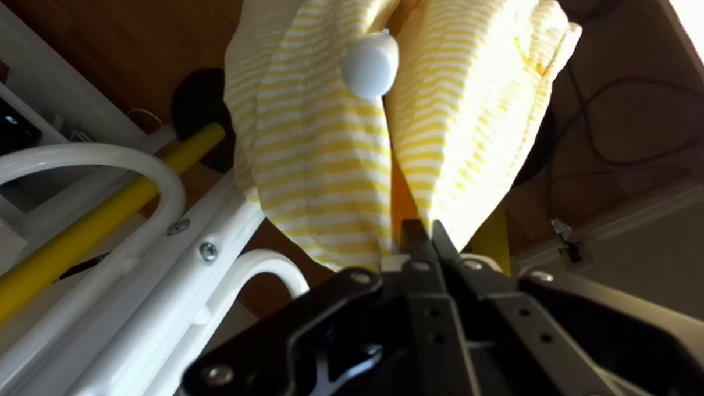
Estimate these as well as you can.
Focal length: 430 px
Query: Seen from the camera, which is farther off, the spot at 423,84 or the spot at 149,57?
[1] the spot at 149,57
[2] the spot at 423,84
Result: [1] the spot at 149,57
Query: The white stand at 164,301 — depth?
[1] 17.7 centimeters
[2] 33.4 centimeters
Result: [1] 17.7 centimeters
Query: The spot at 80,328 vs the spot at 73,135: is the first one nearer the camera?
[1] Yes
[2] No
Result: [1] Yes
Query: Please identify which of the spot at 617,35 and the spot at 540,139 is nearest the camera.
[1] the spot at 540,139
[2] the spot at 617,35
Result: [2] the spot at 617,35
Query: Distance of the spot at 586,96 from the lens?
[1] 108.1 centimeters
[2] 196.0 centimeters
Result: [1] 108.1 centimeters
Query: What is the distance between the spot at 149,57 and the white stand at 164,301, measured point to point?
[1] 263.6 centimeters
[2] 515.0 centimeters
[3] 69.0 centimeters
[4] 134.9 centimeters
Result: [4] 134.9 centimeters
